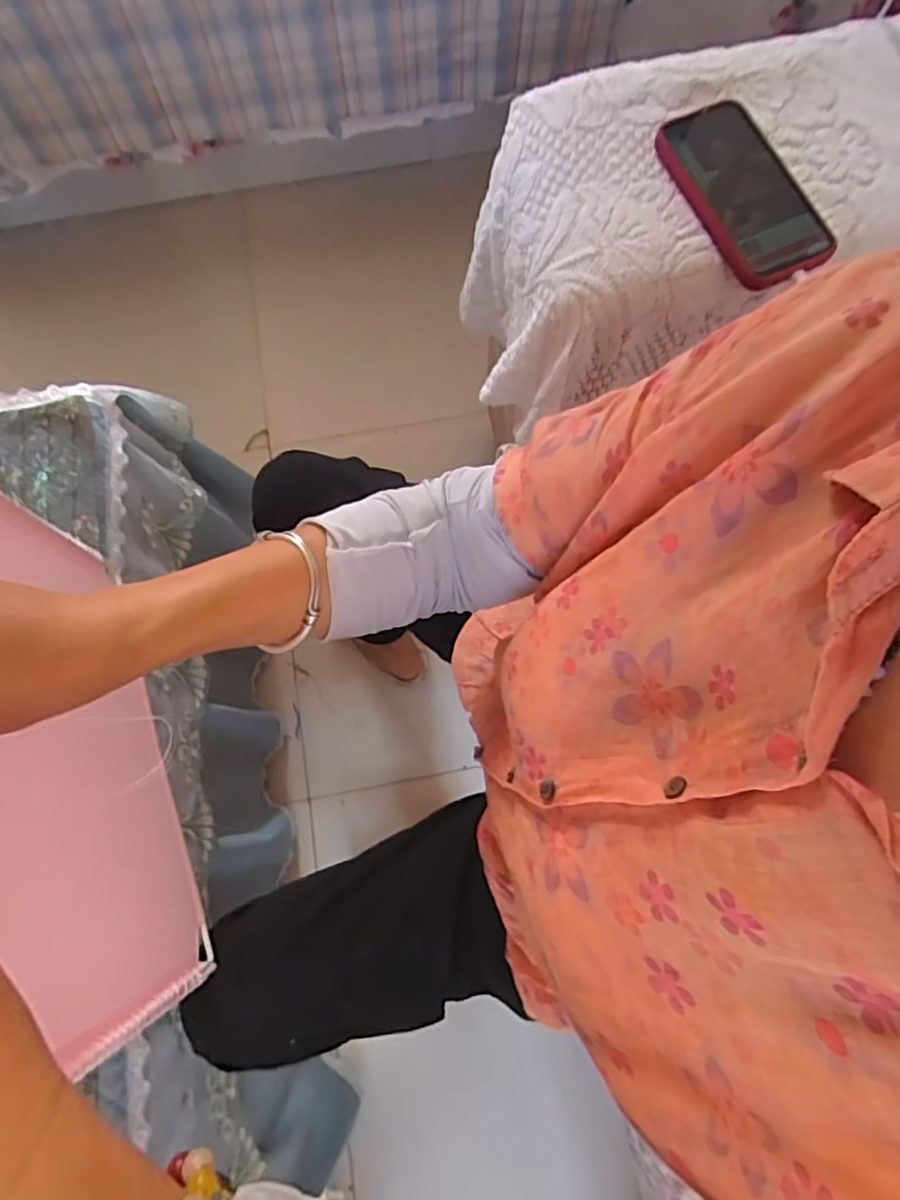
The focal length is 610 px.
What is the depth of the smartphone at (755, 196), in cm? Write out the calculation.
Edge pixels: (686, 114), (794, 275)
Physical size across the line of sight: about 15.9 cm
Size in pixels = sqrt((794 - 686)^2 + (275 - 114)^2) = 194 px
Depth = focal length * physical size / size in pixels = 610 * 15.9 / 194 = 50.0 cm
